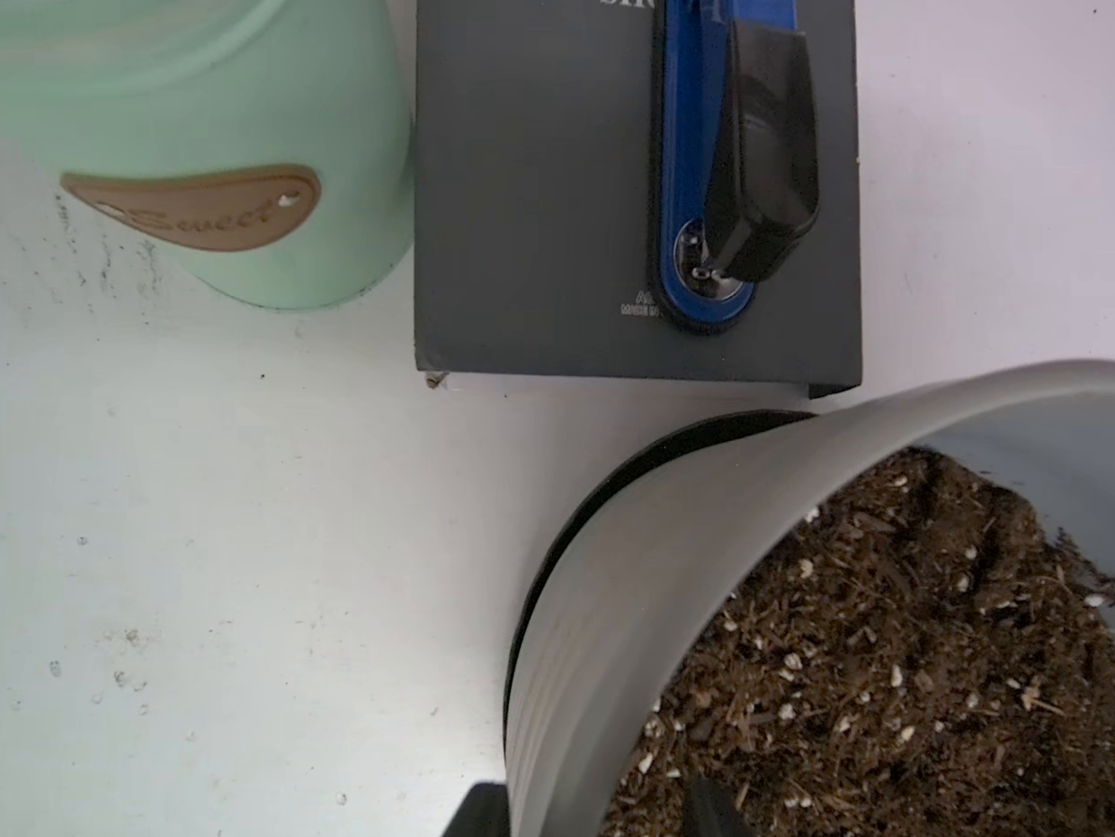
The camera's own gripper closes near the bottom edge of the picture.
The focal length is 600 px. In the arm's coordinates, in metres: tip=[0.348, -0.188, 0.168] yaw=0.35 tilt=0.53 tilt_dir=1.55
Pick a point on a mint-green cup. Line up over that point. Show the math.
Mint-green cup: at (167, 77)
Going straight down, the gripper lands at: (522, 609)
Gap right in the picture ≈ -0.075 m
Gap up in the picture ≈ 0.119 m
Picture right, in the arm's axes = (cos(yaw), sin(yaw)) = (cos(0.35), sin(0.35)) = (0.939, 0.343)
Picture up, in the arm's axes = (-sin(yaw), cos(yaw)) = (-0.343, 0.939)
Move = gap right × picture right + gap up × picture up = -0.075 × (0.939, 0.343) + 0.119 × (-0.343, 0.939) = (-0.111, 0.086) m
Goal = tip + move = (0.348, -0.188) + (-0.111, 0.086) = (0.237, -0.102) m
Distance to move = √((-0.111)² + 0.086²) = 0.140 m
Already lined up (within 0.02 m)? 0.140 ≥ 0.02, so no
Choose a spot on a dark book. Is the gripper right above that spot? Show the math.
Dark book: at (540, 217)
Going straight down, the gripper lands at: (522, 609)
Gap right in the picture ≈ 0.004 m
Gap up in the picture ≈ 0.137 m
Picture right, in the arm's axes = (cos(yaw), sin(yaw)) = (cos(0.35), sin(0.35)) = (0.939, 0.343)
Picture up, in the arm's axes = (-sin(yaw), cos(yaw)) = (-0.343, 0.939)
Move = gap right × picture right + gap up × picture up = 0.004 × (0.939, 0.343) + 0.137 × (-0.343, 0.939) = (-0.043, 0.130) m
Goal = tip + move = (0.348, -0.188) + (-0.043, 0.130) = (0.305, -0.058) m
Distance to move = √((-0.043)² + 0.130²) = 0.137 m
Lined up (within 0.02 m)? 0.137 ≥ 0.02, so no
